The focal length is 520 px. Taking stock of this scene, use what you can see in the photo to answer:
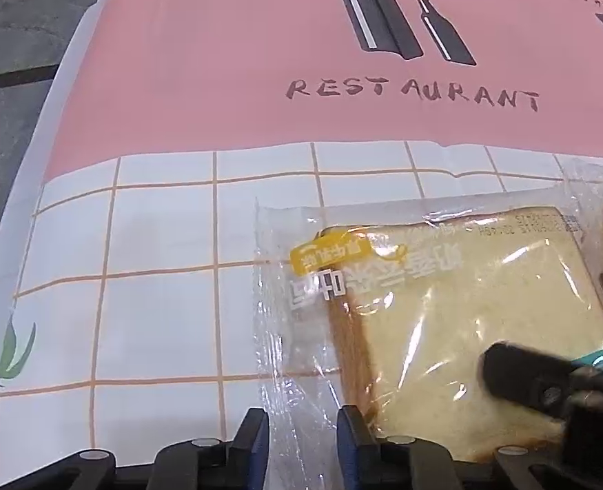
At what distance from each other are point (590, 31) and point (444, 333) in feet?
1.255

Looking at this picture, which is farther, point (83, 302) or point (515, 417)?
point (83, 302)

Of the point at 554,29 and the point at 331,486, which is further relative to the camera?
the point at 554,29

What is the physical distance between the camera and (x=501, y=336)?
171 millimetres

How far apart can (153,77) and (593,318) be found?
26.6 centimetres

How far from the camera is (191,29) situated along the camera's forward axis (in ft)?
1.056

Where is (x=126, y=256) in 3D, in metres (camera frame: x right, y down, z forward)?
(-0.076, 0.004, 0.214)

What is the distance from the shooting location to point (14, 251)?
0.228m

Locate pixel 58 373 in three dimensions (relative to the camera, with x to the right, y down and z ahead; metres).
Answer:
(-0.096, 0.049, 0.181)

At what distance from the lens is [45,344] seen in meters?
0.189

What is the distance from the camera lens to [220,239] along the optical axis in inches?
8.72

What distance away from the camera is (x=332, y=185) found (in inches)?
9.52

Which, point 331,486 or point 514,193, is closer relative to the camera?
point 331,486

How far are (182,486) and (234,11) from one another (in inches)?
13.05

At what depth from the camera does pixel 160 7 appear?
0.343 metres

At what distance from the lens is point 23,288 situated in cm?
20.9

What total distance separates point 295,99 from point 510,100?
0.137 meters

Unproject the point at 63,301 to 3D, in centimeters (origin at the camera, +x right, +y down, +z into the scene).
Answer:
(-10.1, 2.2, 20.0)

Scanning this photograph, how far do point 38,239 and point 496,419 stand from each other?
0.212m

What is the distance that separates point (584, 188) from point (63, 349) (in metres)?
0.277

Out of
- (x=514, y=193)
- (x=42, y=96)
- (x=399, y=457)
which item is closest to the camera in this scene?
(x=399, y=457)

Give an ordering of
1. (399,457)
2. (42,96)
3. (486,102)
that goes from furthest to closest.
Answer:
(42,96) → (486,102) → (399,457)

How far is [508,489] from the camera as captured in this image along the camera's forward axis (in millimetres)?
81
